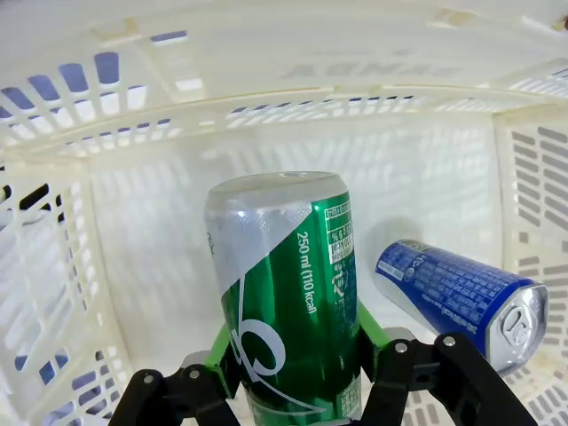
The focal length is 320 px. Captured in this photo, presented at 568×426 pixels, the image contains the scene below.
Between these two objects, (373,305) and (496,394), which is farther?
(373,305)

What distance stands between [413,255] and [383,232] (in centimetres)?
3.6

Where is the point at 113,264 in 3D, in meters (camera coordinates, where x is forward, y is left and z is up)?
(0.210, 0.120, -0.032)

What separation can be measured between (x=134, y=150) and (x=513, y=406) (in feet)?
0.81

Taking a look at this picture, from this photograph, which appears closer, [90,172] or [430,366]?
[430,366]

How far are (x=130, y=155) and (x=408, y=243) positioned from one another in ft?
0.71

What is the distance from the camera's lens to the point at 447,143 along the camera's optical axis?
252mm

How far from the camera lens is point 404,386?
3.36 inches

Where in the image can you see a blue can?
[457, 296]

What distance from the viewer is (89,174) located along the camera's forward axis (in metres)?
0.20

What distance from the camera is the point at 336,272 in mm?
101

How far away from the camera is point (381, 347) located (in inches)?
4.17

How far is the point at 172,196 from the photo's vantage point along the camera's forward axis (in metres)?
0.21

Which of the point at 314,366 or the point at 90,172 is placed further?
the point at 90,172

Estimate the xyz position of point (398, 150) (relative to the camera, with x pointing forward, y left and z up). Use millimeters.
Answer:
(244, -95, 56)

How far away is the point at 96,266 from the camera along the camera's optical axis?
0.673 ft

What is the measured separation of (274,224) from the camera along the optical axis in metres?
0.09

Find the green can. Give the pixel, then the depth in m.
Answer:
(284, 283), 0.096 m

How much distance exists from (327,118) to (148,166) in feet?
0.43
